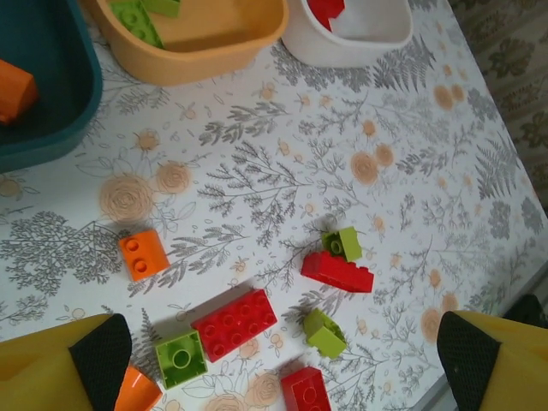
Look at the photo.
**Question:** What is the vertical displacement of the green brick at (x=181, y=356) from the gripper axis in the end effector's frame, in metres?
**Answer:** Down: 0.135 meters.

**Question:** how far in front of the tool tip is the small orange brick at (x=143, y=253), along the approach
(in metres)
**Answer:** 0.130 meters.

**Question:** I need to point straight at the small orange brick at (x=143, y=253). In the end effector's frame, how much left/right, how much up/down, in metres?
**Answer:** Left: 0.098 meters, down: 0.063 meters.

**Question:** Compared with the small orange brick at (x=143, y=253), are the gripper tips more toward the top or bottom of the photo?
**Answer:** Bottom.

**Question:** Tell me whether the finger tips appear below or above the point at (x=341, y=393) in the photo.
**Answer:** Above.

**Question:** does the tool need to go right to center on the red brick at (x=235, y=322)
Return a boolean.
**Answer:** False

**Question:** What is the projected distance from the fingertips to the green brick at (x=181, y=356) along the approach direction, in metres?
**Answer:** 0.102 meters.

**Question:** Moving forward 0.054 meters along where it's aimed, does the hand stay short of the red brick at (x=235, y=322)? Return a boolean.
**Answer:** True

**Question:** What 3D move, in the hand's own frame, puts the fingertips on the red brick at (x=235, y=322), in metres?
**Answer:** Left: 0.035 meters, down: 0.129 meters, forward: 0.131 meters.

